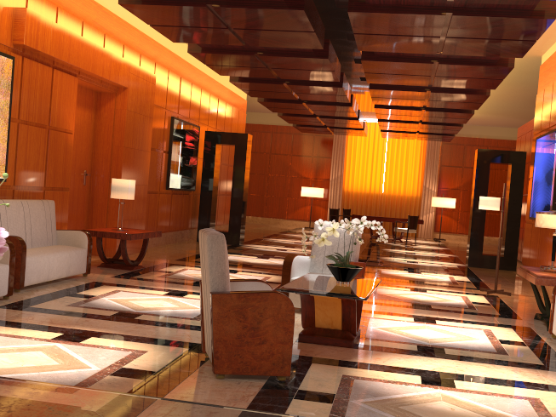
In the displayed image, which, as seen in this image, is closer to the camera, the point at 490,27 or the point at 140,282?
the point at 490,27

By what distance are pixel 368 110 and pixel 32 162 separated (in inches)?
660

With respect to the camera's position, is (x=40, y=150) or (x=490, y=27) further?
(x=40, y=150)

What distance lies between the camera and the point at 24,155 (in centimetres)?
920

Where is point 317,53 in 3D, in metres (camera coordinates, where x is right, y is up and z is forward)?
(0.58, 2.30, 11.20)

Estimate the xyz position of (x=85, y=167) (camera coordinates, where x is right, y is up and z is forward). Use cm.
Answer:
(-306, 66, 1192)

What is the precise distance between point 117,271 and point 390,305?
3788 millimetres

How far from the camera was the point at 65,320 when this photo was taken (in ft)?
21.5

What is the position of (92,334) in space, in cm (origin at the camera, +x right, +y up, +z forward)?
(-150, -102, 607)

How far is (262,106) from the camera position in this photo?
26365mm

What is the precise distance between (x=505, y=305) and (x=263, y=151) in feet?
62.2

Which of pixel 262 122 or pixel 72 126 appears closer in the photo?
pixel 72 126

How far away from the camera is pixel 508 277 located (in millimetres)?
14172

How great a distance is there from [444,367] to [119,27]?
8.23 m

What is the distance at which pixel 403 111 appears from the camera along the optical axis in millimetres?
16915

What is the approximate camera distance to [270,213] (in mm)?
28373

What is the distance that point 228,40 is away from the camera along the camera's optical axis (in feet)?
33.9

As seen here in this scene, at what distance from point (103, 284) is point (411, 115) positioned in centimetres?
1058

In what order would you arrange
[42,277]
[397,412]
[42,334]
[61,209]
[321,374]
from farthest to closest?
[61,209], [42,277], [42,334], [321,374], [397,412]

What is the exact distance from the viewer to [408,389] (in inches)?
202

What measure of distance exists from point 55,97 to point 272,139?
1867 centimetres

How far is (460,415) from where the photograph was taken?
15.1 feet

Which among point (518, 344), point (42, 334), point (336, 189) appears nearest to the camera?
point (42, 334)
